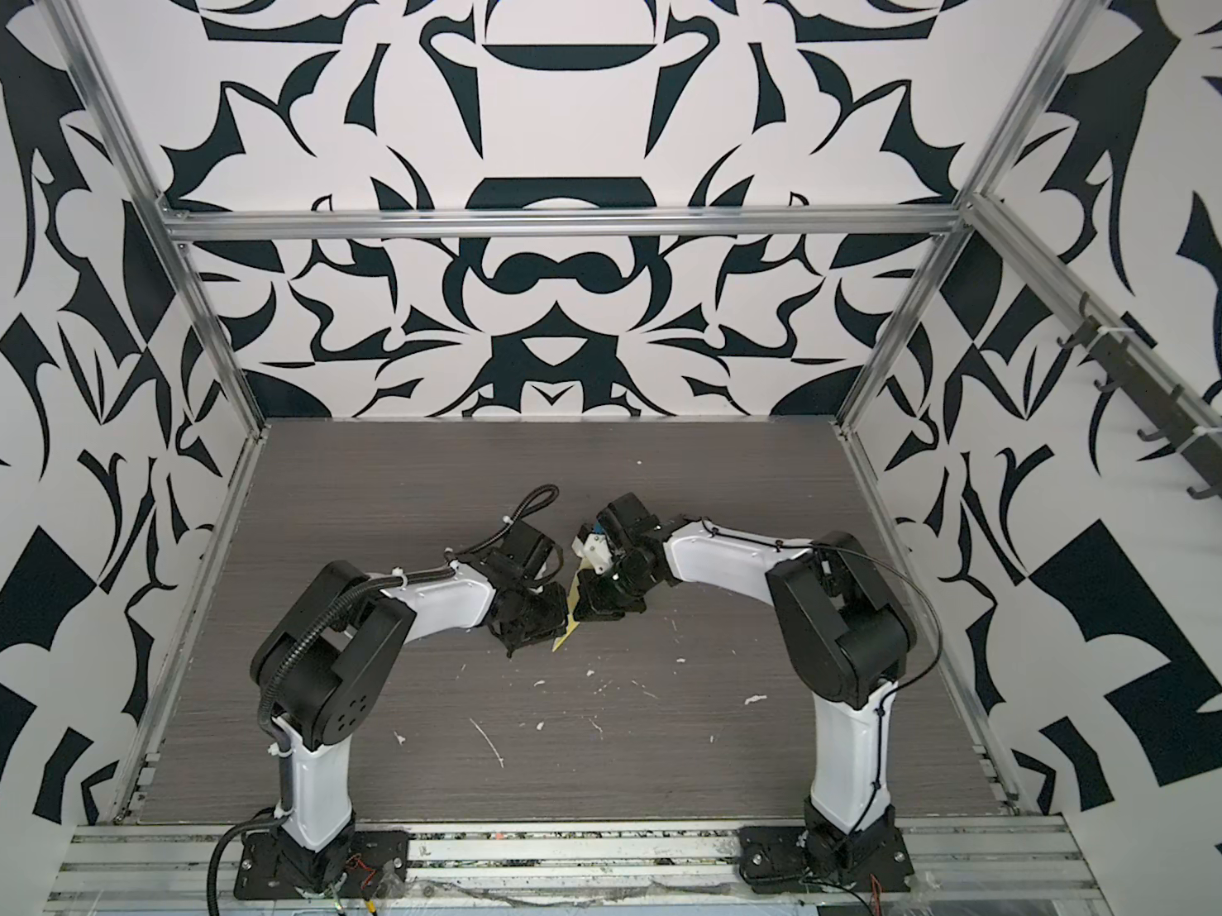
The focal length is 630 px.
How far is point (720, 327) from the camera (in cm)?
114.4
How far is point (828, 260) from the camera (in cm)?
103.3
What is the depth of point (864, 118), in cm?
86.6
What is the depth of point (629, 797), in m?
0.808
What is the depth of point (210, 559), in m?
1.094
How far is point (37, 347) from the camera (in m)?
0.740
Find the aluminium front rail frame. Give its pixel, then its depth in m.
(104, 865), 0.767 m
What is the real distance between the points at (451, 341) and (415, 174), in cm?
30.2
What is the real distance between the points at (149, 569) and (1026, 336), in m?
1.299
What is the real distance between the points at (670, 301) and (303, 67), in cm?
65.2
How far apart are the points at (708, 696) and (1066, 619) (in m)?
0.447
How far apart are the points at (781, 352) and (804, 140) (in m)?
0.384
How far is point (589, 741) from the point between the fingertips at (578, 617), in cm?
18.6
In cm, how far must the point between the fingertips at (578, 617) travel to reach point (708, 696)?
21.7
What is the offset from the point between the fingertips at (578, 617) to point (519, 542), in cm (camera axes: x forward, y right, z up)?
-17.9, -8.9, 13.2
